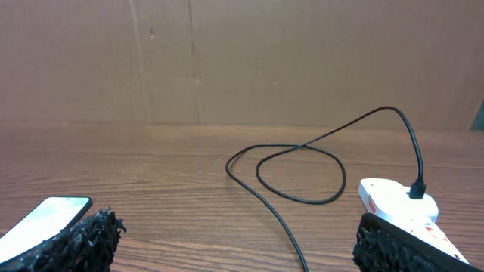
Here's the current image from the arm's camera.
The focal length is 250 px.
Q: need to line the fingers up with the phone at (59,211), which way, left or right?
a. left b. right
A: a
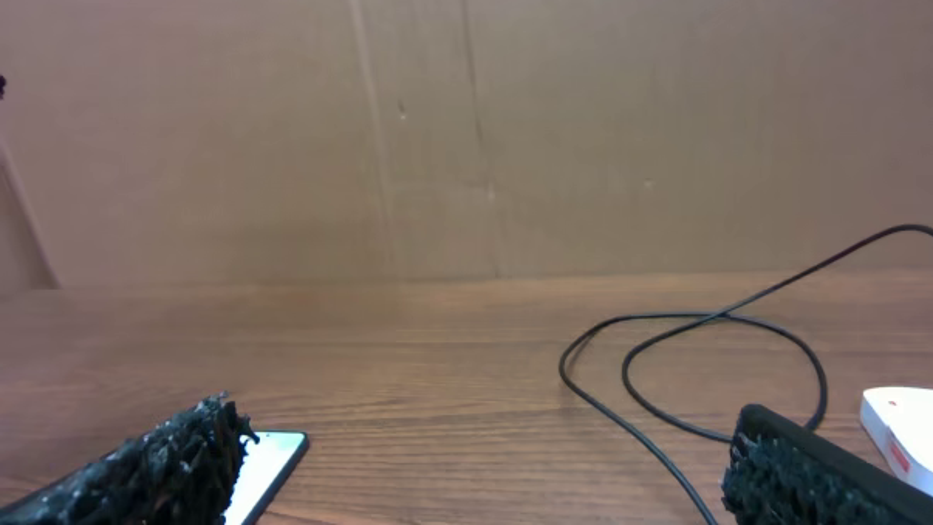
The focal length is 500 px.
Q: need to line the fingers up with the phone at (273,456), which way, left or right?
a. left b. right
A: a
